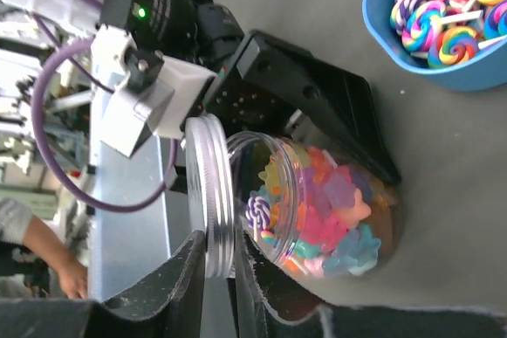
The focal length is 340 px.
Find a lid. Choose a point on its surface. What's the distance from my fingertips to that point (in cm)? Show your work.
Where the fingertips would meet: pixel (219, 239), depth: about 14.9 cm
Lid: pixel (208, 172), depth: about 14.7 cm
Forward = object depth - fingertip depth = 14.7 - 14.9 = -0.2 cm
Right of the fingertips: about -0.4 cm
Down from the fingertips: about -2.9 cm
Total distance = sqrt(forward^2 + right^2 + down^2) = sqrt((-0.2)^2 + (-0.4)^2 + (-2.9)^2) = 2.9 cm
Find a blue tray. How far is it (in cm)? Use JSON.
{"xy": [484, 72], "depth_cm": 15.9}
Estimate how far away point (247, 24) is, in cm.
39.5
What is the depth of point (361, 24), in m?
0.26
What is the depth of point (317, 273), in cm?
20.7
